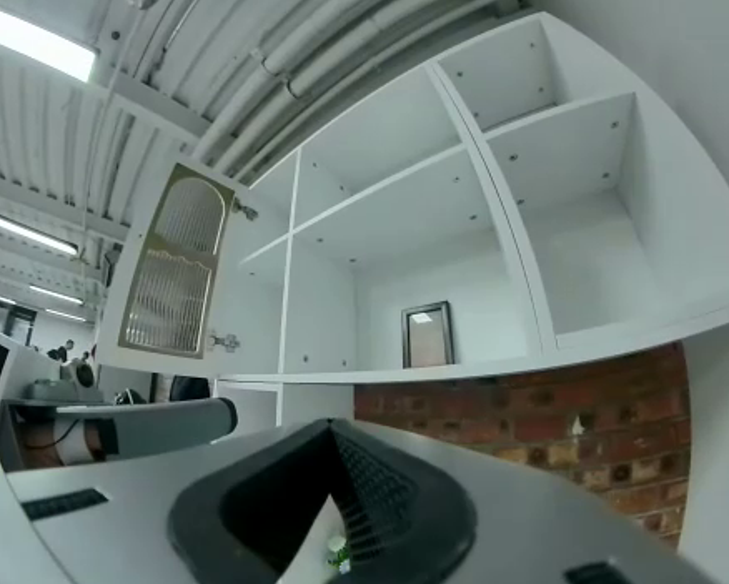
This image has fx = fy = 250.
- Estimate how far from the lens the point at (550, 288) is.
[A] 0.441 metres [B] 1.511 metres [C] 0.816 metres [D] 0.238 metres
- [A]
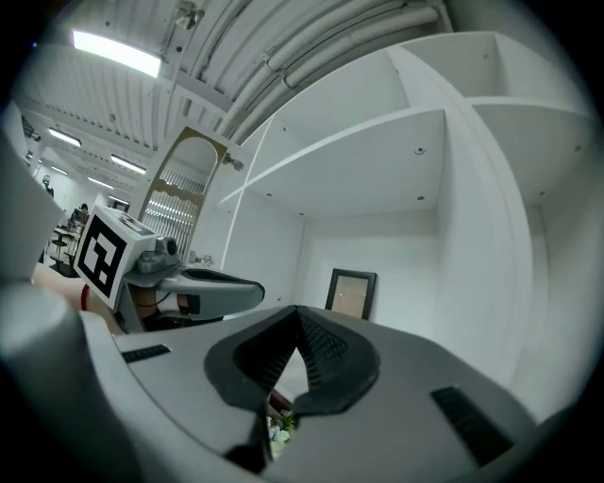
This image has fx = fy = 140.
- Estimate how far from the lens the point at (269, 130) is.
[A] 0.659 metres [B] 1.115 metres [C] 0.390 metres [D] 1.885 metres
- [C]
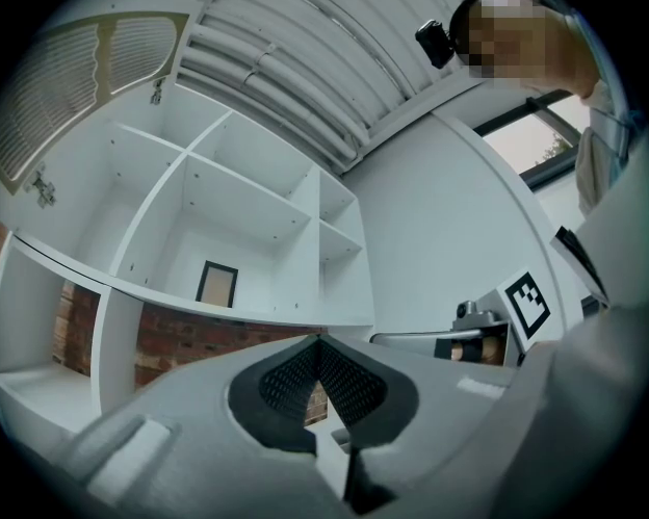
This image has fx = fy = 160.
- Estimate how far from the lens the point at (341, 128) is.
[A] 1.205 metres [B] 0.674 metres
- [A]
